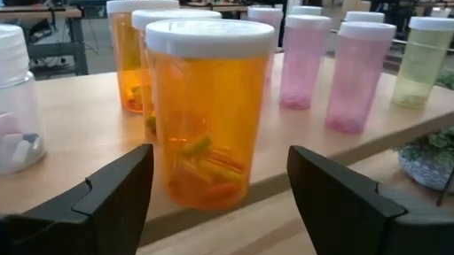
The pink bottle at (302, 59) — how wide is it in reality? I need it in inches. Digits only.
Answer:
0.9
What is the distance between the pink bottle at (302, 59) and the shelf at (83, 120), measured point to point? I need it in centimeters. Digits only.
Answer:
14.8
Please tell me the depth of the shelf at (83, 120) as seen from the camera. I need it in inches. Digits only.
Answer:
7.2
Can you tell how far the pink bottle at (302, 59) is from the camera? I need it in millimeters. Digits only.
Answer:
191
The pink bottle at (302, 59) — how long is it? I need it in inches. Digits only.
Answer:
2.6
